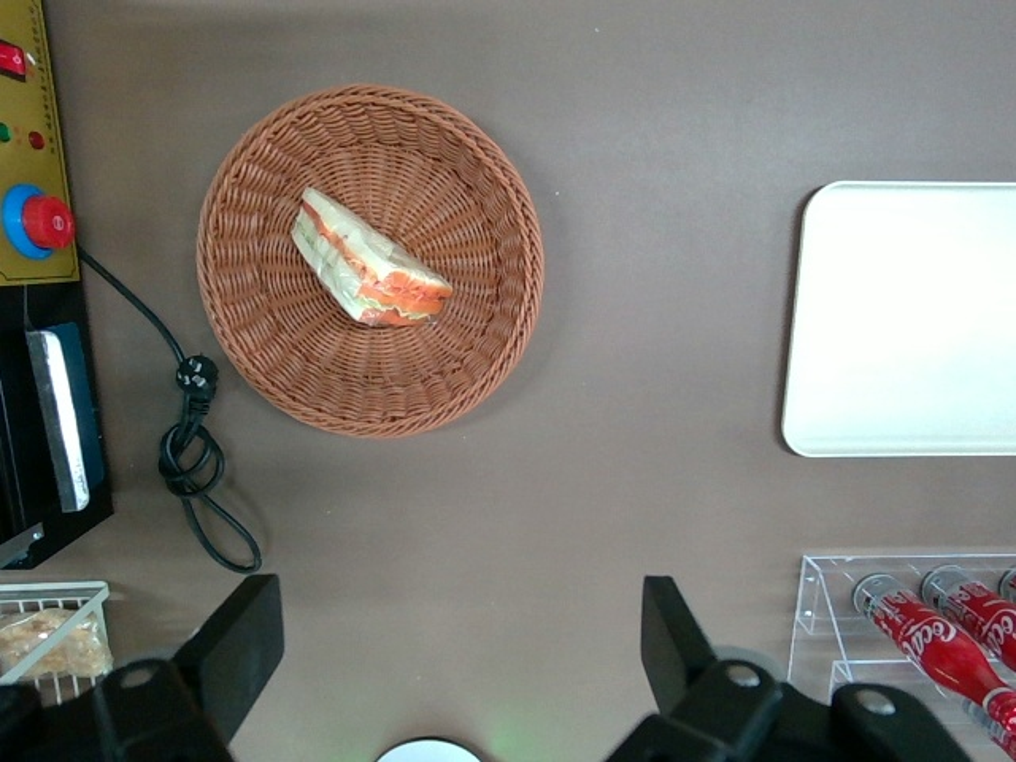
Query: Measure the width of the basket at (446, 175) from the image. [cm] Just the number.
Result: 29.1
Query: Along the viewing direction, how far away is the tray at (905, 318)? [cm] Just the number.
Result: 59.6
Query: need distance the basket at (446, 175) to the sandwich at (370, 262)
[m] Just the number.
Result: 0.137
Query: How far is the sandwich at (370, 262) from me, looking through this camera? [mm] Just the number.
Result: 455
